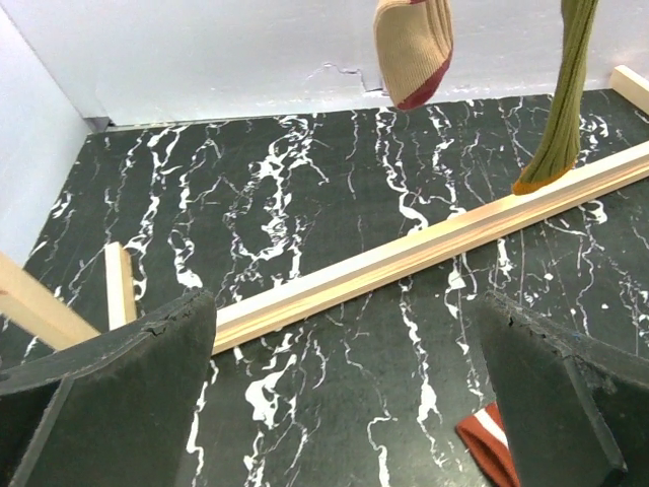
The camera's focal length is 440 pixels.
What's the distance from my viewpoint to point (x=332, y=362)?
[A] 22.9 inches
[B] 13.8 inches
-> B
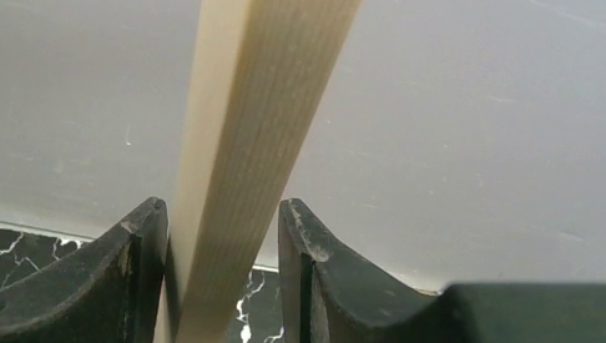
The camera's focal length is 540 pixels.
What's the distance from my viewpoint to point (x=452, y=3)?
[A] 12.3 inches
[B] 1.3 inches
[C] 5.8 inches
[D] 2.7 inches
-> A
